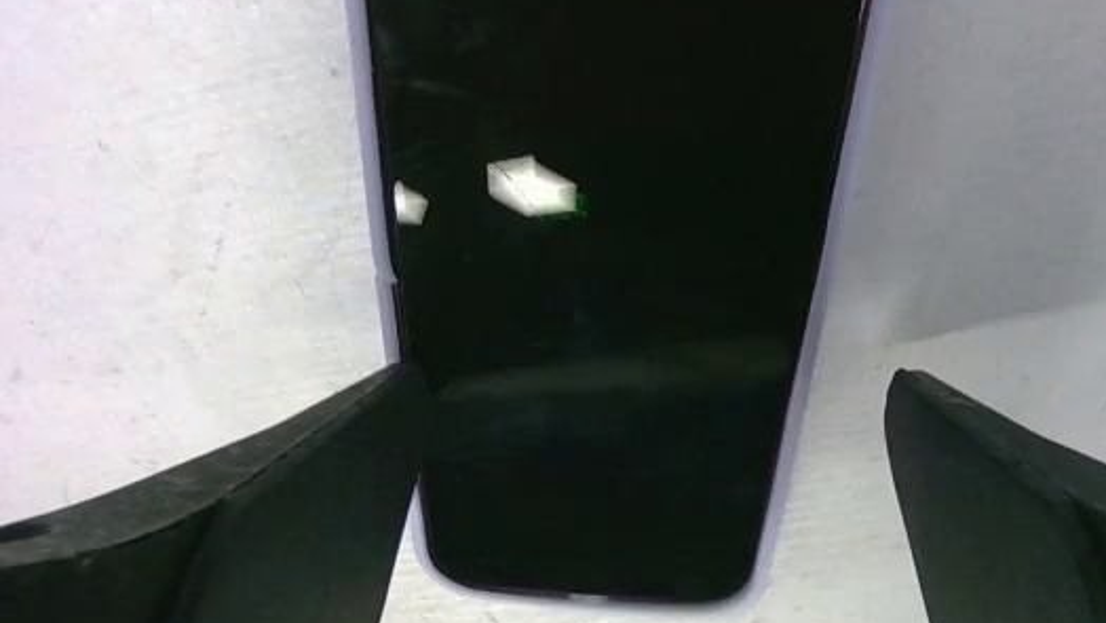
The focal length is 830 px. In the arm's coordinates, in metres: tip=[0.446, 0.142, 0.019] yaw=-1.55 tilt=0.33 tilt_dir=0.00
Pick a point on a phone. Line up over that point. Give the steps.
Phone: at (617, 30)
Where the gripper would land: (654, 366)
Gap right in the picture ≈ -0.006 m
Gap up in the picture ≈ 0.061 m
Picture right, in the arm's axes = (cos(yaw), sin(yaw)) = (cos(-1.55), sin(-1.55)) = (0.021, -1.000)
Picture up, in the arm's axes = (-sin(yaw), cos(yaw)) = (1.000, 0.021)
Move = gap right × picture right + gap up × picture up = -0.006 × (0.021, -1.000) + 0.061 × (1.000, 0.021) = (0.061, 0.007) m
Goal = tip + move = (0.446, 0.142) + (0.061, 0.007) = (0.507, 0.149) m
Distance to move = √(0.061² + 0.007²) = 0.061 m
Lined up before the move (within 0.02 m)? 0.061 ≥ 0.02, so no
